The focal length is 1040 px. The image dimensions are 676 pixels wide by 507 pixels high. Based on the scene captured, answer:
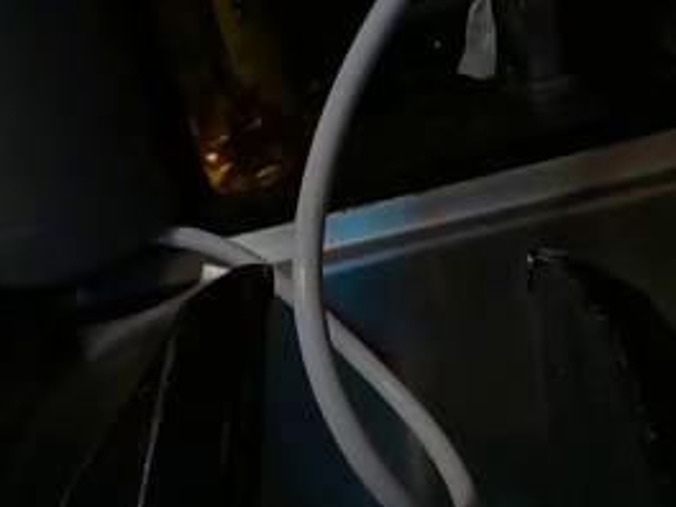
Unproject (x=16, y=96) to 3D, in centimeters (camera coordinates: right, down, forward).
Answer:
(-14.2, -7.0, 44.9)

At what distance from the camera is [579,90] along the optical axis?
19.34 inches

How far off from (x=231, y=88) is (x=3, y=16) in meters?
0.11

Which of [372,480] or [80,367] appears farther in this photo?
[80,367]

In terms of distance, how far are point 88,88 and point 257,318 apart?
0.39m

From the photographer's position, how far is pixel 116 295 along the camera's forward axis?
0.50 meters

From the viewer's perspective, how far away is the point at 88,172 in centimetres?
47.2

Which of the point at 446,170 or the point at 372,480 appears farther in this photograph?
the point at 446,170

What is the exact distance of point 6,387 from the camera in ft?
1.52

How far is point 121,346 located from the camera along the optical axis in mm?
488

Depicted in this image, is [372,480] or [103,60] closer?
[372,480]

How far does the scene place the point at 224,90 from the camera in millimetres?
500

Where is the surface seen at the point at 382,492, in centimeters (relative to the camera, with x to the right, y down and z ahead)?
(1.5, 8.2, 37.1)

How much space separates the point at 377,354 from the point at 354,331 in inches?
0.59

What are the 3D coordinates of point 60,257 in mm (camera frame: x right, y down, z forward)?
(-128, 1, 478)

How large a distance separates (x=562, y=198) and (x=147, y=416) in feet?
1.22

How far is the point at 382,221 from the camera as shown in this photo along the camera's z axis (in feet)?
1.43

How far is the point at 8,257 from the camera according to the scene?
478 mm

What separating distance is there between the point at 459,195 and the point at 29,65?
19.6 cm

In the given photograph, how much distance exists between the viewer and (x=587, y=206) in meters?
0.43

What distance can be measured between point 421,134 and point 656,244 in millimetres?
133
